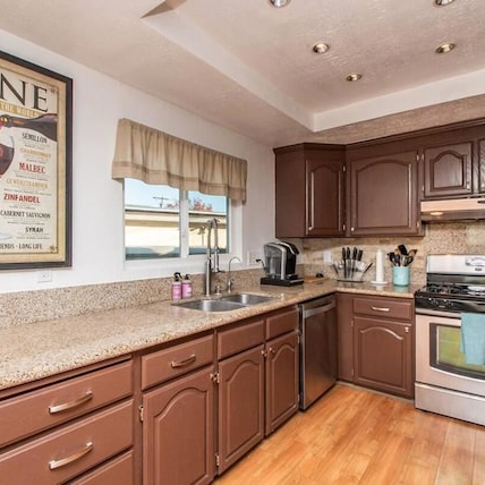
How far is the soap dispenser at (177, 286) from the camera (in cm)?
230.9
